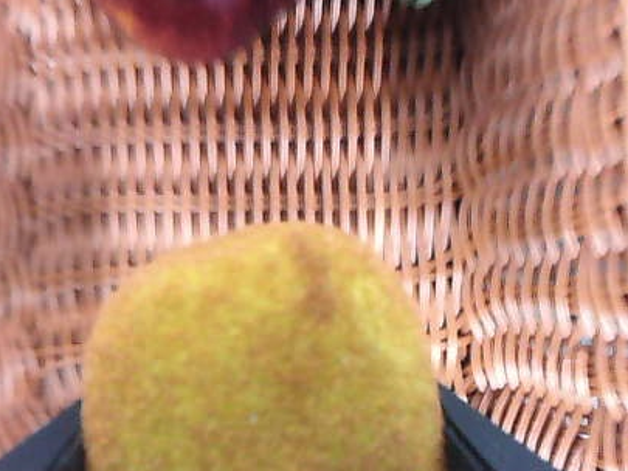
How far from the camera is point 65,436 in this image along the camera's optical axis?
100 mm

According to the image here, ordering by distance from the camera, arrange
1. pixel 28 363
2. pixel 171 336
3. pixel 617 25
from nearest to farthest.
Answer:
pixel 171 336 < pixel 617 25 < pixel 28 363

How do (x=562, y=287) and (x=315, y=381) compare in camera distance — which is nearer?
(x=315, y=381)

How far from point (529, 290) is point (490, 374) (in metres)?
0.030

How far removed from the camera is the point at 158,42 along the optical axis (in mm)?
178

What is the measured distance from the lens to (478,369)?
8.35 inches

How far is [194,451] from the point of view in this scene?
9.3 centimetres

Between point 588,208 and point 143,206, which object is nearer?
point 588,208

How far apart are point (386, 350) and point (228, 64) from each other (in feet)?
0.449

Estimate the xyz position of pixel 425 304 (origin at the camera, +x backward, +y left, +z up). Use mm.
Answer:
(-216, -34, -21)

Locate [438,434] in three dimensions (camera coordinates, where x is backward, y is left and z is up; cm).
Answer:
(-10.3, -1.8, -2.9)

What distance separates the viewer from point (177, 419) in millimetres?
93

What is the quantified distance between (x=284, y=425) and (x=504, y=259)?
12.2 centimetres

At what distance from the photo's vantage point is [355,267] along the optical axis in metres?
0.103

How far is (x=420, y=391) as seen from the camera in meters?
0.101

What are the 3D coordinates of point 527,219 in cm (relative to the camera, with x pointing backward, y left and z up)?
(-19.2, -5.7, 0.4)

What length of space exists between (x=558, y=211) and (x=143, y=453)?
12.8 centimetres

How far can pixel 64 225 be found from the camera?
0.675 ft

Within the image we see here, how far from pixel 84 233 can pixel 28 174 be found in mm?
24

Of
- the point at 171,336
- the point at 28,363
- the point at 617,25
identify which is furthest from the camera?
the point at 28,363

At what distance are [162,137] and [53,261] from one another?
0.161 ft

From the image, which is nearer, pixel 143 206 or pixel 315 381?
pixel 315 381

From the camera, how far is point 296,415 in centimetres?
9.5
